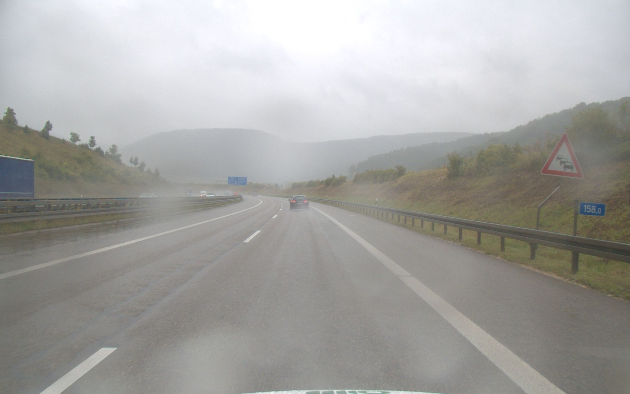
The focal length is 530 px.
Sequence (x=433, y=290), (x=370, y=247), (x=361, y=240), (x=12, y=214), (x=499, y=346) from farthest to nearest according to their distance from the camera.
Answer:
(x=12, y=214) → (x=361, y=240) → (x=370, y=247) → (x=433, y=290) → (x=499, y=346)

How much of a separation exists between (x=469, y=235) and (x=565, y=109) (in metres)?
9.71

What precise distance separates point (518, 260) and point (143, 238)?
497 inches

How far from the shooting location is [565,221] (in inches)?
440

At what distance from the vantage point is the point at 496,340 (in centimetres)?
575

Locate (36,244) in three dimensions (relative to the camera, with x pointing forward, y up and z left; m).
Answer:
(20.37, -1.86, 10.90)

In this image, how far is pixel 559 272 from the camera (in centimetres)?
1094

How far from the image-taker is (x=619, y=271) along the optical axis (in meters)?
12.6

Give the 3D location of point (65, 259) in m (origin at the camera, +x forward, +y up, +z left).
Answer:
(12.47, -1.47, 5.99)

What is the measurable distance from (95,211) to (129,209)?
5.21 metres

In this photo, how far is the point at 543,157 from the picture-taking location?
11.3m

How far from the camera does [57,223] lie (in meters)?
22.2

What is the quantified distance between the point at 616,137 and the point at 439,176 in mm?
29035

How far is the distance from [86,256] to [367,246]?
25.8 ft

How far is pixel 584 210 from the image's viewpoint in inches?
432

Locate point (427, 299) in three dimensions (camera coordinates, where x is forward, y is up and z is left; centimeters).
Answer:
(785, -149, -159)

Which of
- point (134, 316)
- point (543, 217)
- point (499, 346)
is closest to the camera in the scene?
point (499, 346)

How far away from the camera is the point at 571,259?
37.7 ft

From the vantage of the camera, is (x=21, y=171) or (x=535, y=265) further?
(x=21, y=171)

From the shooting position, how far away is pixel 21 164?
41.7 m

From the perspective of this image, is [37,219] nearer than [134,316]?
No

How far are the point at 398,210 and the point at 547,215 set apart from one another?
3593 centimetres

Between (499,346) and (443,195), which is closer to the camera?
(499,346)
